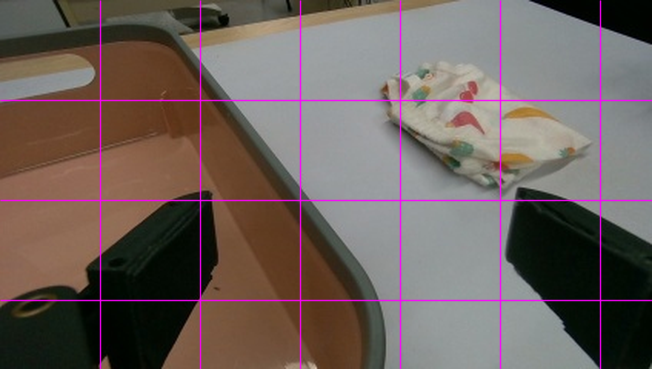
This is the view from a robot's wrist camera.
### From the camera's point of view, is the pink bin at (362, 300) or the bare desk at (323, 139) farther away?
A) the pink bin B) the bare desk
B

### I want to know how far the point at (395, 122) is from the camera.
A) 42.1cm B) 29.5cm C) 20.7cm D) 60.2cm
B

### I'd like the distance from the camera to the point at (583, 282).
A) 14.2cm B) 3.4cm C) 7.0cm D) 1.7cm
C

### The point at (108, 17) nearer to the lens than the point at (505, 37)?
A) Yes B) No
B

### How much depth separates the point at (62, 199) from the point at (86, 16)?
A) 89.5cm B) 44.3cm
A

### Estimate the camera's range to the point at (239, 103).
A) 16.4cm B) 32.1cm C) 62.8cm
B

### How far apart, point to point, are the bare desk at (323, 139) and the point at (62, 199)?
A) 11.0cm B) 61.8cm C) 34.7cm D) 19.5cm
D

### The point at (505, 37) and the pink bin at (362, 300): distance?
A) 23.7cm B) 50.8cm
B

